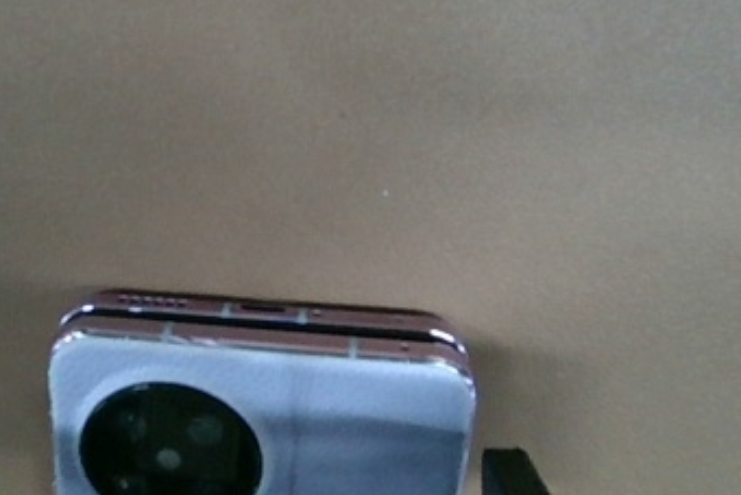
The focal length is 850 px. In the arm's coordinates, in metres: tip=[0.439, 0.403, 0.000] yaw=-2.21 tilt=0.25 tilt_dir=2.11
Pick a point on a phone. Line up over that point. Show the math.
Phone: pixel (258, 454)
Going straight down, the gripper lands at: (235, 465)
Gap right in the picture ≈ 0.007 m
Gap up in the picture ≈ 0.015 m
Picture right, in the arm's axes = (cos(yaw), sin(yaw)) = (cos(-2.21), sin(-2.21)) = (-0.597, -0.803)
Picture up, in the arm's axes = (-sin(yaw), cos(yaw)) = (0.803, -0.597)
Move = gap right × picture right + gap up × picture up = 0.007 × (-0.597, -0.803) + 0.015 × (0.803, -0.597) = (0.008, -0.015) m
New position = tip + move = (0.439, 0.403) + (0.008, -0.015) = (0.447, 0.388) m
Length of the move = √(0.008² + (-0.015)²) = 0.017 m
Lined up before the move (within 0.02 m)? 0.017 < 0.02, so yes
